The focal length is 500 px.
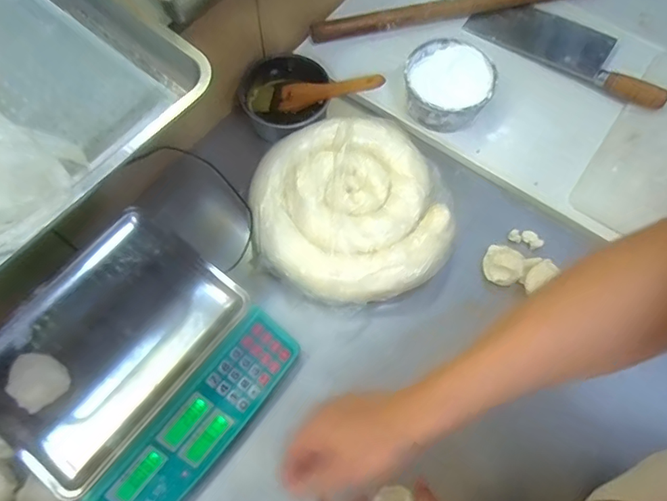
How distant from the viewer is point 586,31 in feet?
2.772

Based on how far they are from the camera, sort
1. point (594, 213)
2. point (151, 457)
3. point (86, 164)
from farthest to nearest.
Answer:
point (594, 213) → point (151, 457) → point (86, 164)

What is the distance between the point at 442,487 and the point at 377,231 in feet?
1.083

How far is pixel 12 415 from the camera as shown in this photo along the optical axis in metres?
0.523

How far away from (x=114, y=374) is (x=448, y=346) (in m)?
0.432

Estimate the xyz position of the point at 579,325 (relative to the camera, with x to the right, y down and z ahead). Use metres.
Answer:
(0.171, 0.053, 0.347)

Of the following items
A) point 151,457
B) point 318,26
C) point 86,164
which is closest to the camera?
point 86,164

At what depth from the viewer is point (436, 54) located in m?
0.777

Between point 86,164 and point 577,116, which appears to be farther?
point 577,116

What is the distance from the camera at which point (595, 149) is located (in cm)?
74.8

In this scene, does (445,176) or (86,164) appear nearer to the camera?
(86,164)

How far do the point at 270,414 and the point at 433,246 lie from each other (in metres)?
0.304

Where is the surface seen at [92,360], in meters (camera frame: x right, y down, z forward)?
(-0.271, 0.123, 0.559)

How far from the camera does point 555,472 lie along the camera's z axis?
63.8 centimetres

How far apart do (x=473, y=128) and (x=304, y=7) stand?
1.147ft

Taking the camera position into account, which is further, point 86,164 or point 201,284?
point 201,284

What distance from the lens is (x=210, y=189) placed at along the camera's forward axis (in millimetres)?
834

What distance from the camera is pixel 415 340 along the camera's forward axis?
70.4cm

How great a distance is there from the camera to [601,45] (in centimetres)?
82.7

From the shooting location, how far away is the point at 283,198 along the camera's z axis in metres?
0.681

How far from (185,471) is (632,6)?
1023 mm

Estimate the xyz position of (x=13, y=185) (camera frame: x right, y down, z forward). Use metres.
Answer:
(-0.277, -0.056, 0.431)

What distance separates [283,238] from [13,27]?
392 mm
